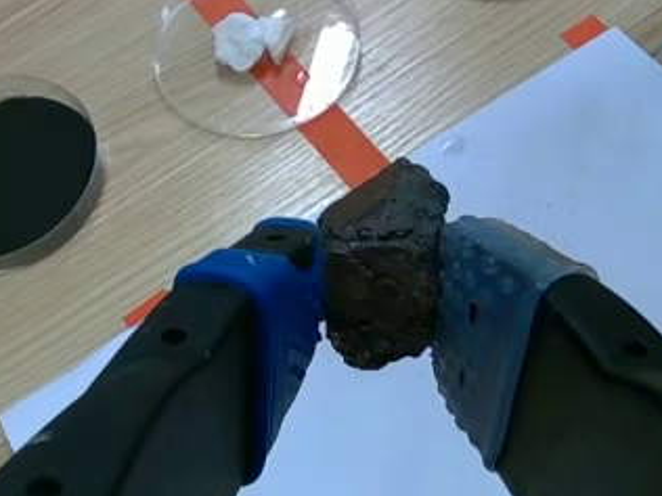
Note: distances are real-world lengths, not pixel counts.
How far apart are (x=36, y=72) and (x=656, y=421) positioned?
0.331m

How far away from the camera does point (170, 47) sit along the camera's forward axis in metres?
0.363

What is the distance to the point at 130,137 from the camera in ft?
1.127

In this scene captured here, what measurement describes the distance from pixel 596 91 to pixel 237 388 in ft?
0.883

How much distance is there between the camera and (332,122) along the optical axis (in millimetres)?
342

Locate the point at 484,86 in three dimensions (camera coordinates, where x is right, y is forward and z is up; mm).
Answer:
(64, 346, 67)

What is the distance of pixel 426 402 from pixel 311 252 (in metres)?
0.165

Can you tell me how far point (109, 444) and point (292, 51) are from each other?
0.296m

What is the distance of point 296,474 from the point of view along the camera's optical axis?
0.279 m

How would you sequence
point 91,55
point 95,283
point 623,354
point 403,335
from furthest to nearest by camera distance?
1. point 91,55
2. point 95,283
3. point 403,335
4. point 623,354

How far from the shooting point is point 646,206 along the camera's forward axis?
316 millimetres

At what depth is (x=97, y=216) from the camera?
328 mm

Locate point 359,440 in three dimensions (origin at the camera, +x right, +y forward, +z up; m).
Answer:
(0.009, 0.283, -0.066)

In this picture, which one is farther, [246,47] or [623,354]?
[246,47]

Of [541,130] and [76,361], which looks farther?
[541,130]

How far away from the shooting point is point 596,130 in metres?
0.332

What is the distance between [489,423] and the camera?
130 mm

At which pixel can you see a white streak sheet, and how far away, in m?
(656,210), 0.316 m
